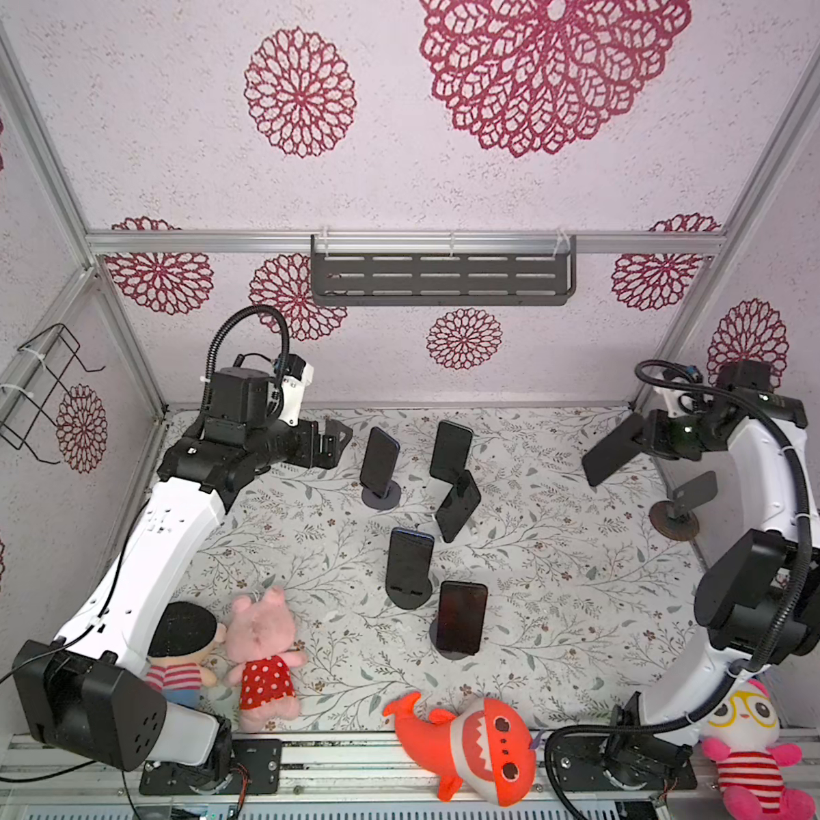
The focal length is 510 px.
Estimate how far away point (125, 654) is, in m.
0.416
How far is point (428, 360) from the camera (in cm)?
119.7
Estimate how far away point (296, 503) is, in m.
1.060
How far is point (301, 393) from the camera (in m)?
0.683
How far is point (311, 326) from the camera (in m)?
1.120
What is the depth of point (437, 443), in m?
1.014
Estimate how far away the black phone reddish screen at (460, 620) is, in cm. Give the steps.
Edge pixels: (436, 615), (485, 626)
Physical size ≈ 7.9 cm
Size in the image = sqrt((485 - 436)^2 + (626 - 615)^2) = 50 px
Distance from the camera = focal length * physical size / size in the image = 510 * 7.9 / 50 = 80.6 cm
